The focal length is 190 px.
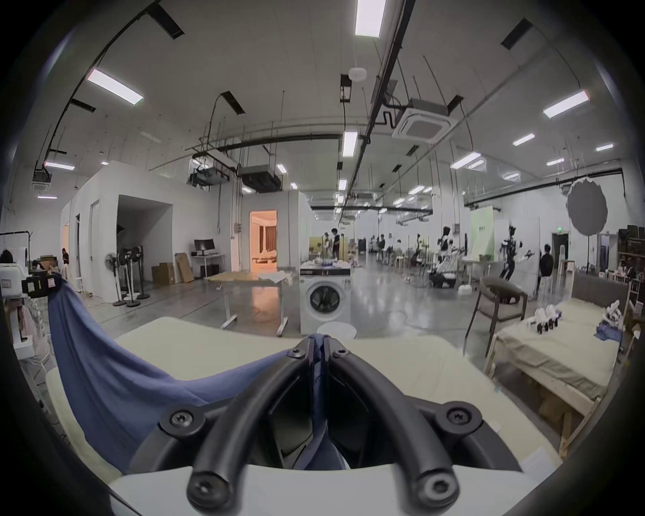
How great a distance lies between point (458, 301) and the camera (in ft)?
10.494

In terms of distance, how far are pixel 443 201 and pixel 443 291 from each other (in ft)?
12.968

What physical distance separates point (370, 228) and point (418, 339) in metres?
7.609

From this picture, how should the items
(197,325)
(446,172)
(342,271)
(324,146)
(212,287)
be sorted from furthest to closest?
(324,146) → (446,172) → (212,287) → (342,271) → (197,325)

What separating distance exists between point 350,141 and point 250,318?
13.709 feet

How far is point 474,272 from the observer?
4777 mm

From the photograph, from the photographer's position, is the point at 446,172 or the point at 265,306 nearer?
the point at 265,306

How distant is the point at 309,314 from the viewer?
2.205 meters

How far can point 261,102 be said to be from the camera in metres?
4.303

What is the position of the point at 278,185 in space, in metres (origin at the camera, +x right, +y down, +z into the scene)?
(-1.689, -2.791, 6.853)

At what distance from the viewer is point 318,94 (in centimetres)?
413.9

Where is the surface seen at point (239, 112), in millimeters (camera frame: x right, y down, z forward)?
(-2697, -4694, 4586)

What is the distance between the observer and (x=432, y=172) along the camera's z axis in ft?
20.867

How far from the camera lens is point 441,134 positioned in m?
2.819

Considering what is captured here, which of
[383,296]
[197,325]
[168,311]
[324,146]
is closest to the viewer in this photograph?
[197,325]

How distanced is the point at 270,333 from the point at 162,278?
4.578m

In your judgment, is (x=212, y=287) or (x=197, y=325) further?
(x=212, y=287)

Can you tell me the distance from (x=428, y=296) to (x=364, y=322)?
78.08 inches

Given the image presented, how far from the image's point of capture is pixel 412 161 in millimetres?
7956

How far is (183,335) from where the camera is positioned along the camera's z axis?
942 mm

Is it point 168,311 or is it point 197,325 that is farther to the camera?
point 168,311

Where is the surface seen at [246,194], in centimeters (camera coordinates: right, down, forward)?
(-305.7, -256.9, 698.9)

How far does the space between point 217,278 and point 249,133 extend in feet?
19.344
